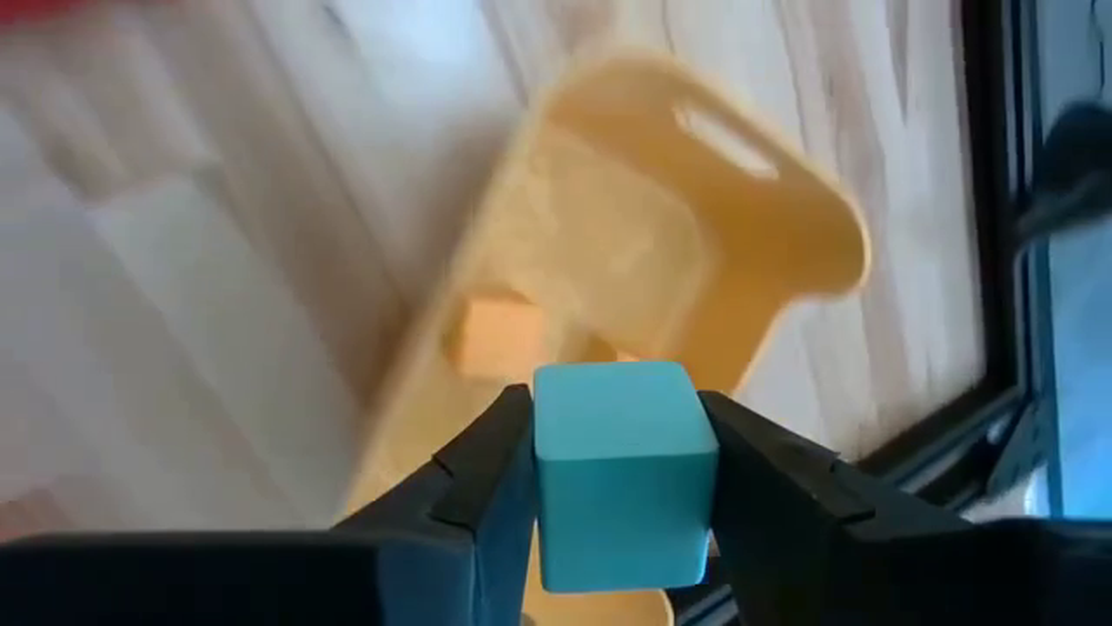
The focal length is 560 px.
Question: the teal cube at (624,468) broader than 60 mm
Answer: no

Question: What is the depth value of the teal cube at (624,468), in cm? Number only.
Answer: 8.6

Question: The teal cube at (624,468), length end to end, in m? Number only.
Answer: 0.041

